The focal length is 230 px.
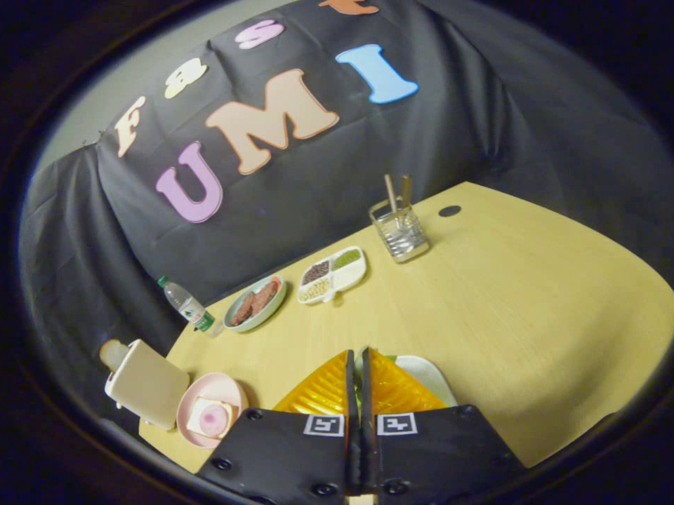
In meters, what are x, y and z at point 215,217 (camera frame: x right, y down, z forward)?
(-0.461, -0.156, 0.778)

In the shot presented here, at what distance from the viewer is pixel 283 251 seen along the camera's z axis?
824mm

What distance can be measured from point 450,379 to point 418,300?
0.147 m

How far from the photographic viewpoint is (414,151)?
2.004 ft

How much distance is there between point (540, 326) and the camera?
15.1cm

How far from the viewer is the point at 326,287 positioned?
1.459 ft

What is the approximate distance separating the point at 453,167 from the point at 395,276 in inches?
19.08

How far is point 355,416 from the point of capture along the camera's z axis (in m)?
0.069

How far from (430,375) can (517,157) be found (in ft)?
2.671

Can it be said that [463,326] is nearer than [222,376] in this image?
Yes

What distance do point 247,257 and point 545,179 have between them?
1181mm

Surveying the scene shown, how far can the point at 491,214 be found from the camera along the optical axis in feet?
1.241

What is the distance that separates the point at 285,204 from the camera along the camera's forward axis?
29.26 inches

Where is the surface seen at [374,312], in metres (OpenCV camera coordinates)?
(0.055, 0.103, 0.331)

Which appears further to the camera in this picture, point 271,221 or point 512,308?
point 271,221

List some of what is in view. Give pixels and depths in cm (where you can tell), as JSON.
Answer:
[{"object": "wire holder", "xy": [399, 233]}, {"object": "water bottle", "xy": [186, 303]}, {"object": "pink plate", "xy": [216, 393], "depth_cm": 29.5}, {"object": "white tray", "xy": [429, 375], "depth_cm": 18.0}, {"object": "table", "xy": [504, 315], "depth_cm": 19.4}, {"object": "cream toaster", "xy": [147, 384]}]

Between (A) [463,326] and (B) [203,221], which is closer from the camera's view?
(A) [463,326]

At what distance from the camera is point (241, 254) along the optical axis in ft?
2.763
